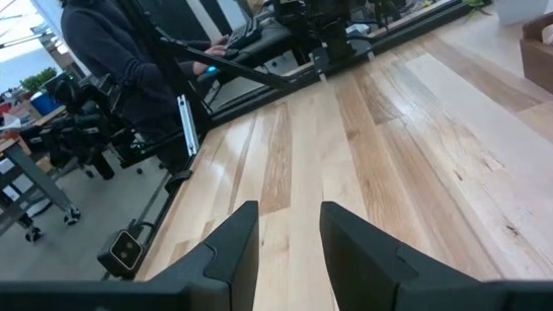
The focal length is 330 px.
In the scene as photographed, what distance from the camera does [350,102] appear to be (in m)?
0.572

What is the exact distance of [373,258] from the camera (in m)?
0.069

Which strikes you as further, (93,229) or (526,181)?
(93,229)

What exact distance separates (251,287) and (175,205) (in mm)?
504

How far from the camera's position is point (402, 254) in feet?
0.229

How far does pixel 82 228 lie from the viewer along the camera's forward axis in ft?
9.726

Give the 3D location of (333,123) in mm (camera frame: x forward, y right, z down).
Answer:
(541, 92, -53)

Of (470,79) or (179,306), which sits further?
(470,79)

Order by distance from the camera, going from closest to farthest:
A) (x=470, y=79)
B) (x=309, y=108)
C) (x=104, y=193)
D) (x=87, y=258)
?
(x=470, y=79) < (x=309, y=108) < (x=87, y=258) < (x=104, y=193)

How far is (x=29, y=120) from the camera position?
3.205 m

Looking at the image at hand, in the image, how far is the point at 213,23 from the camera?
160.42 inches

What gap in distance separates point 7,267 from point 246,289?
404.9 cm

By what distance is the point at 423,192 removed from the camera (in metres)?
0.330

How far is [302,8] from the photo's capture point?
0.538 m

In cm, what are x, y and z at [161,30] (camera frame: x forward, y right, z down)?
(71.7, -25.6, -27.7)

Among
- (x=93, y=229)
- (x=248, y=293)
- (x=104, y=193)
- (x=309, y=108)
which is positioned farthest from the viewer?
(x=104, y=193)

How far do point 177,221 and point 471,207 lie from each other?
39.3 cm

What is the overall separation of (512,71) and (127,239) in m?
0.557

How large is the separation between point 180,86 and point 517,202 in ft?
2.207

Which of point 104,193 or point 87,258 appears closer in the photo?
point 87,258

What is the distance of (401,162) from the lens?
382 millimetres

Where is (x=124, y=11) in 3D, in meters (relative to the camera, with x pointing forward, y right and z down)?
(0.672, -0.322, -0.303)

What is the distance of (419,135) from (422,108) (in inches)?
2.52
